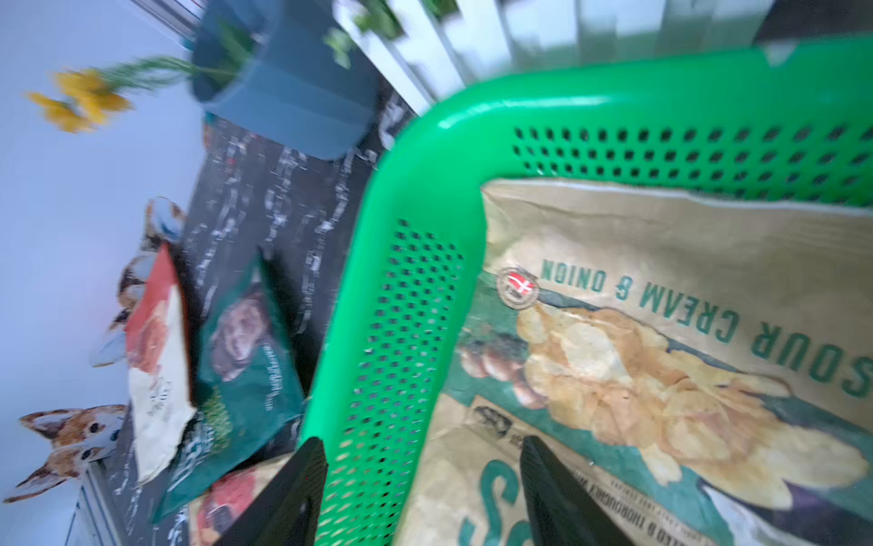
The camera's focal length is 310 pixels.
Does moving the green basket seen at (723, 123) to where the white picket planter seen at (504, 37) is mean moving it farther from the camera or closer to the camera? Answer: farther
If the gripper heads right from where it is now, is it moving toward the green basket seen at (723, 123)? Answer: yes
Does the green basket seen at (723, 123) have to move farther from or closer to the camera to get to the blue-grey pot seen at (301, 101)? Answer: farther
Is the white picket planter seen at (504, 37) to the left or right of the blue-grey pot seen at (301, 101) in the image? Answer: right
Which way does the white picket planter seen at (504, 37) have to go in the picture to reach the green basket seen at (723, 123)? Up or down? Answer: down
